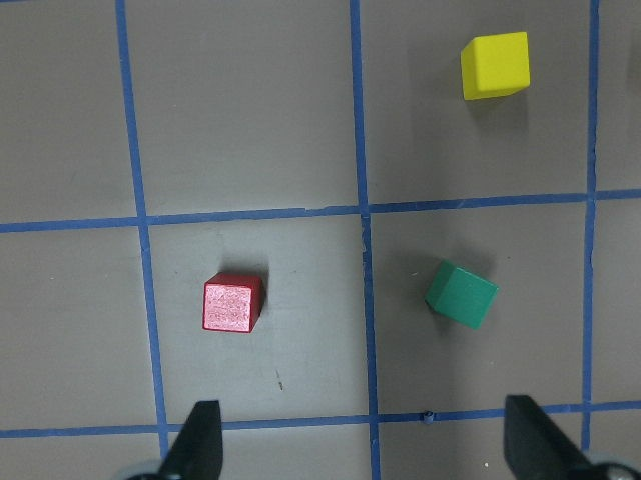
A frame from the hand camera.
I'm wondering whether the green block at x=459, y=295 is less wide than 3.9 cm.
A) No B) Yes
A) No
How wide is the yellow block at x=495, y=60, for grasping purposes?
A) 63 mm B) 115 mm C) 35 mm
A) 63 mm
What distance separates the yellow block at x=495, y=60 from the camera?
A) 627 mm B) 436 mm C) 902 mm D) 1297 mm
B) 436 mm
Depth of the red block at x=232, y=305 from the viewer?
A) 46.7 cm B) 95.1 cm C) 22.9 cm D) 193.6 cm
A) 46.7 cm
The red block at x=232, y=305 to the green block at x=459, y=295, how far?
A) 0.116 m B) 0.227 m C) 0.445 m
B) 0.227 m
